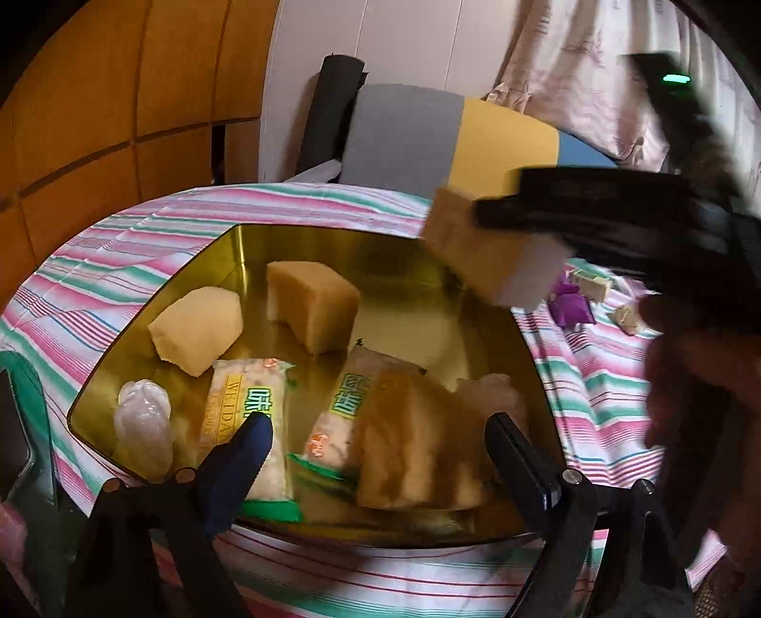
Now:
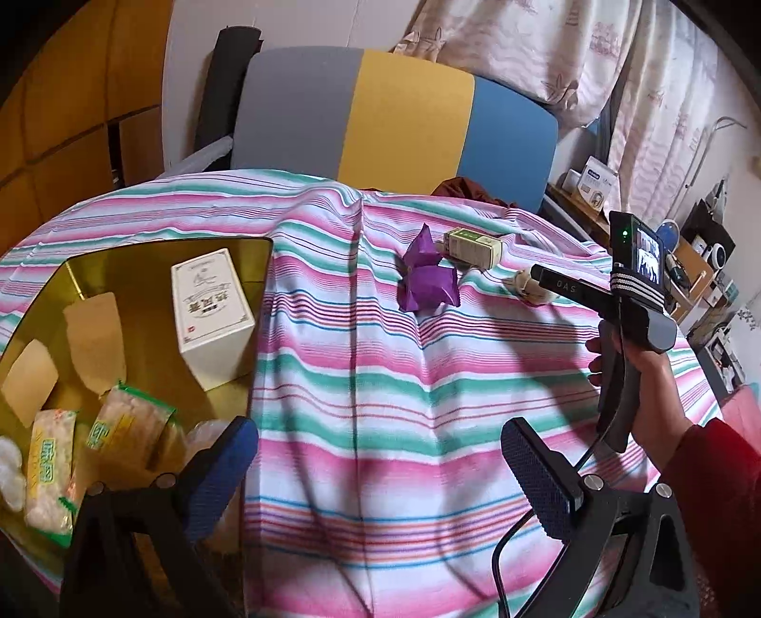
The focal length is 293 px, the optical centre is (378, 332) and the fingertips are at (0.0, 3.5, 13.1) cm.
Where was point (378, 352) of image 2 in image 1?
[558, 349]
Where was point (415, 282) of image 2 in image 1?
[563, 306]
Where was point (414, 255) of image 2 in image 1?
[558, 287]
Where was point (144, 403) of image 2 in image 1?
[401, 361]
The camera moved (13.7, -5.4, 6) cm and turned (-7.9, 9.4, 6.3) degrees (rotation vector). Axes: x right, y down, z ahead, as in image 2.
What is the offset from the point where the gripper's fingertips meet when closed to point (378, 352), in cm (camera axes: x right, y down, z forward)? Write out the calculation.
Match in image 1: (558, 349)
Lens distortion: too large to triangulate
Depth ≈ 22.1 cm
Right of the camera = (x - centre x) * depth / focal length = (378 - 378) * 22.1 / 293 = 0.0 cm
Down from the camera = (y - centre y) * depth / focal length = (352 - 332) * 22.1 / 293 = 1.5 cm
From the fingertips = (right, down, depth) - fingertips = (0.0, 1.5, 22.1) - (0.0, 3.5, 13.1) = (0.0, -2.0, 9.0) cm
Between the fingers? no
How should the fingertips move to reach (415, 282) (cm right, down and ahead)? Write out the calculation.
Match in image 1: (563, 306)
Lens distortion: too large to triangulate
Depth ≈ 27.2 cm
Right of the camera = (x - centre x) * depth / focal length = (415 - 378) * 27.2 / 293 = 3.4 cm
Down from the camera = (y - centre y) * depth / focal length = (282 - 332) * 27.2 / 293 = -4.6 cm
From the fingertips = (right, down, depth) - fingertips = (3.4, -4.6, 27.2) - (0.0, 3.5, 13.1) = (3.4, -8.1, 14.1) cm
Between the fingers? no
